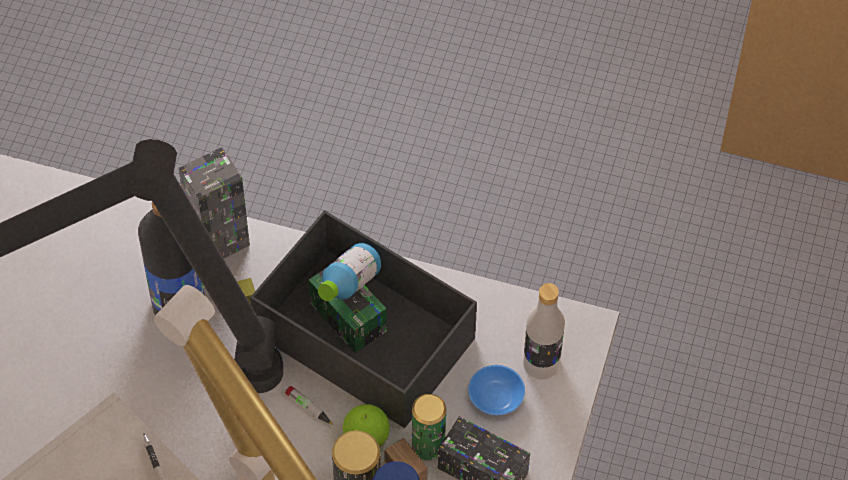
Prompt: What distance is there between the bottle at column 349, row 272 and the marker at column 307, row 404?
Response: 0.23 meters

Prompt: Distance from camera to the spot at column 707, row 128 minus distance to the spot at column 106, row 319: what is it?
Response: 1.09 meters

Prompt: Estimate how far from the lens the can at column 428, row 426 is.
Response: 3.49 meters

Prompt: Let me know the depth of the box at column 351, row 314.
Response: 3.65 meters

